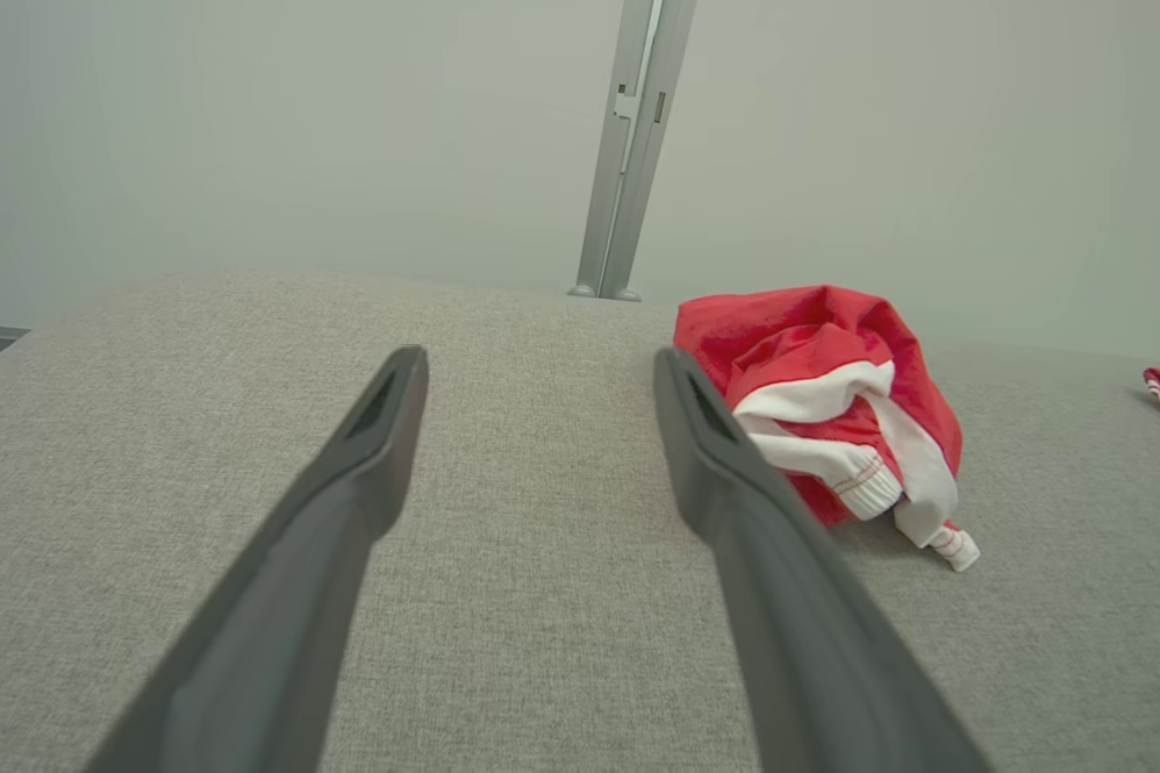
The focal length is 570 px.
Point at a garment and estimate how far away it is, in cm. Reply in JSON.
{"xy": [826, 391], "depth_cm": 21.2}
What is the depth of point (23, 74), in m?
0.653
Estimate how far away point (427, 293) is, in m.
0.444
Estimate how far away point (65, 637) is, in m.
0.190
